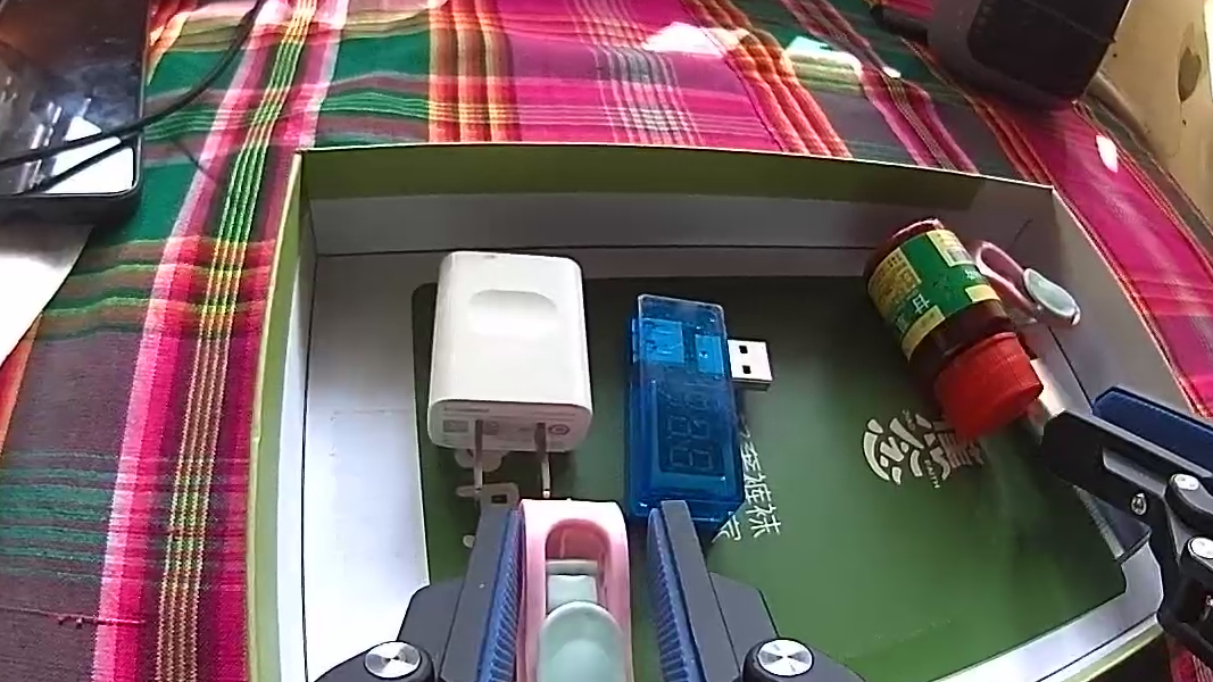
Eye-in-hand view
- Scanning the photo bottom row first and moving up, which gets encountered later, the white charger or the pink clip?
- the white charger
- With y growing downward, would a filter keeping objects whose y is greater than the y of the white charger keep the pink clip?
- yes
